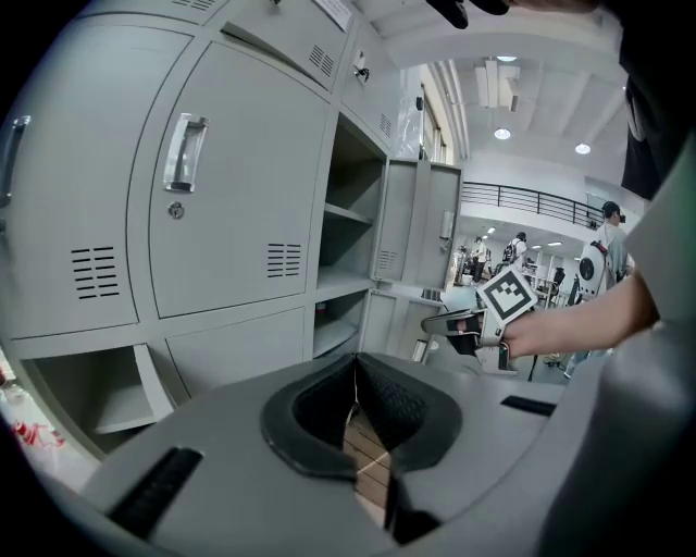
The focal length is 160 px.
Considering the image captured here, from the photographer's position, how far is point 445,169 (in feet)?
1.45

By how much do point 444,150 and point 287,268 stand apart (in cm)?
622.4

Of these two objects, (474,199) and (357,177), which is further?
(474,199)

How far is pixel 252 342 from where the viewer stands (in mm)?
268

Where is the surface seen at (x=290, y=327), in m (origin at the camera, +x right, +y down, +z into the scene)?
(-0.128, 0.114, 0.334)

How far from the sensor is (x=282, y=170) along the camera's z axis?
0.24 meters

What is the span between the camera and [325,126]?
272 mm

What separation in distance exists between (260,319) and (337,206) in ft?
1.87

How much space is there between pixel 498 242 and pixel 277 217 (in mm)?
6140

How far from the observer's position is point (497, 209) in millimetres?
4118

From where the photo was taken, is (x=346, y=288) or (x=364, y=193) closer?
(x=346, y=288)

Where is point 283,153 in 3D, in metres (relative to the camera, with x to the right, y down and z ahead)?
(-0.114, -0.208, 0.231)

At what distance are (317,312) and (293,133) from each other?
2.170ft

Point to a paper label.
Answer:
(333, 11)

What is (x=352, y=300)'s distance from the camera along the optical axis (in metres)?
0.68

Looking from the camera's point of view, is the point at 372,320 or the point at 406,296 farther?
the point at 372,320

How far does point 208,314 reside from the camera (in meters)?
0.20

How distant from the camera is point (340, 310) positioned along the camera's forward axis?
0.73 meters
